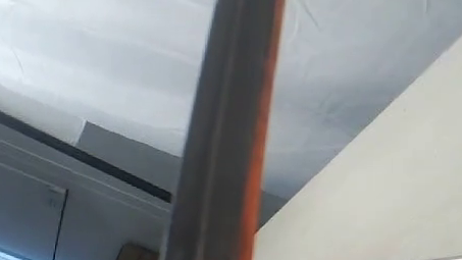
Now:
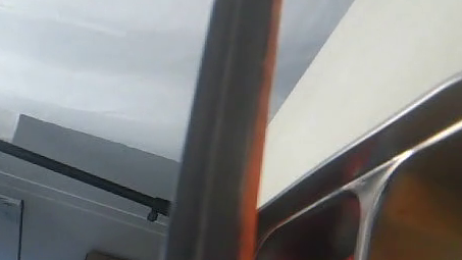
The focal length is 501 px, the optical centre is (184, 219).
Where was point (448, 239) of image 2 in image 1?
out of view
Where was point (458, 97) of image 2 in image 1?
out of view
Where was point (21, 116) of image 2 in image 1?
[87, 123]
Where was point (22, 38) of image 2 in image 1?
[102, 57]
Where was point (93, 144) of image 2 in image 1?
[152, 155]
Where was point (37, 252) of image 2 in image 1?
[74, 239]
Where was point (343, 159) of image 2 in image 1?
out of view
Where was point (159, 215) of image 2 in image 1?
hidden
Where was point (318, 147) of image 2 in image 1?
[388, 203]
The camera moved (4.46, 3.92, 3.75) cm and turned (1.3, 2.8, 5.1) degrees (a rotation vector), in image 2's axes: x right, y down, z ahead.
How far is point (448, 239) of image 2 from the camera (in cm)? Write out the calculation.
Same point in image 1: out of view, so can't triangulate
Estimated depth: about 18.0 cm
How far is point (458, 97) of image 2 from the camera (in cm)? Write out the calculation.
Same point in image 1: out of view, so can't triangulate
Estimated depth: about 13.8 cm
